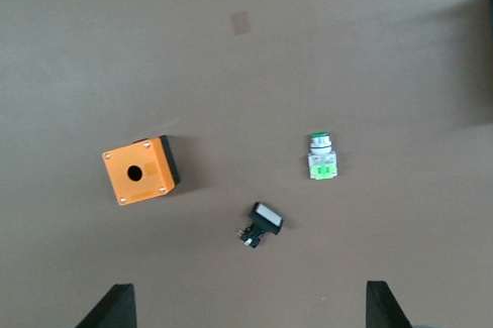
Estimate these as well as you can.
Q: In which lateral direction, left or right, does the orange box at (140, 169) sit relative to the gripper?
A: Left!
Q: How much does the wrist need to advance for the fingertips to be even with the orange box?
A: 359 mm in the pointing direction.
